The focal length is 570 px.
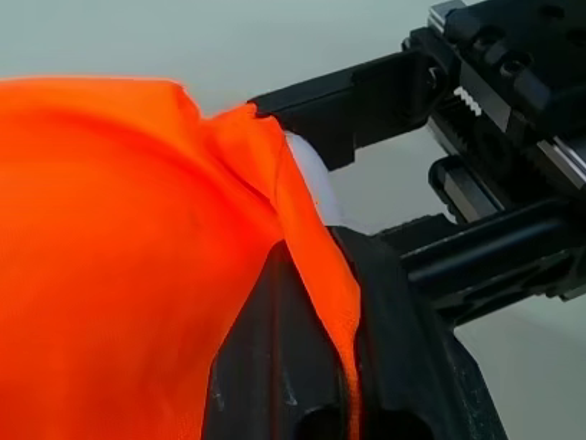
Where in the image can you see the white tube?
(313,181)

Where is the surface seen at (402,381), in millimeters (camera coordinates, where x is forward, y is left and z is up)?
(62, -12, -17)

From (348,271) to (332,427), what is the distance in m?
0.021

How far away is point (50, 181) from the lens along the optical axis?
116 millimetres

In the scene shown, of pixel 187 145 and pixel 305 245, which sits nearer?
pixel 305 245

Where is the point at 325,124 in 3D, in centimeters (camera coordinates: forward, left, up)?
(13.5, -0.8, 2.3)

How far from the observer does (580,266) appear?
11.9 centimetres

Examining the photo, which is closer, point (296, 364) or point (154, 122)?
point (296, 364)

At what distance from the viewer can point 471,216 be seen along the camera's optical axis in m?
0.143

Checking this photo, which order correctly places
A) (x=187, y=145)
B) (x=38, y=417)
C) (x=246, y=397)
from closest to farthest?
(x=246, y=397) → (x=38, y=417) → (x=187, y=145)

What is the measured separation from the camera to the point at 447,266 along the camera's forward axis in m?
0.105

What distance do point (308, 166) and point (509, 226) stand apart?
4.0cm

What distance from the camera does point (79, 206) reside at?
0.112 metres

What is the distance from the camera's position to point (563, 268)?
117mm

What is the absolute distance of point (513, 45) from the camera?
0.116 meters

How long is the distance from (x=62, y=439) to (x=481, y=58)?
108 mm

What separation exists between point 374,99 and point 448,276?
55mm

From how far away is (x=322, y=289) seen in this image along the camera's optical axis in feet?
0.239
